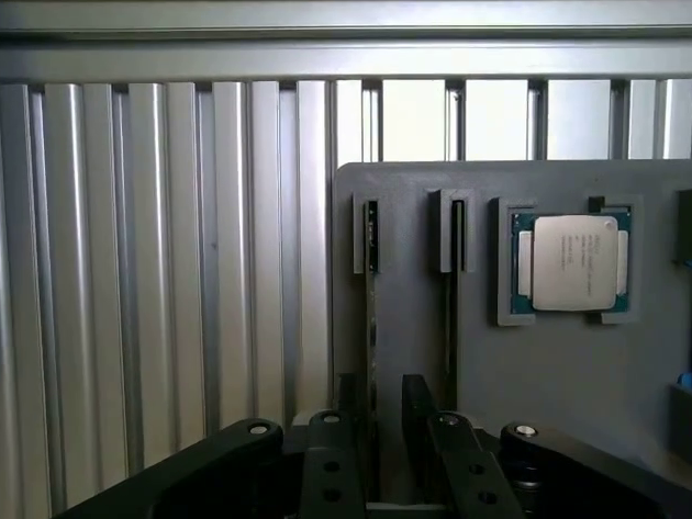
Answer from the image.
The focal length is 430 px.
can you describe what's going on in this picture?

a black gripper reaches in from the bottom edge over a ribbed silver metal surface. on the right is a grey plate with two narrow slots and a square computer chip sitting in a holder.

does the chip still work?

can't tell from a photo

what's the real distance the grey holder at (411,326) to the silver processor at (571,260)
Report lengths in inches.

3.0 inches

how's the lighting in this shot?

it's uneven, with bright glare on the metal near the top and darker areas toward the bottom.

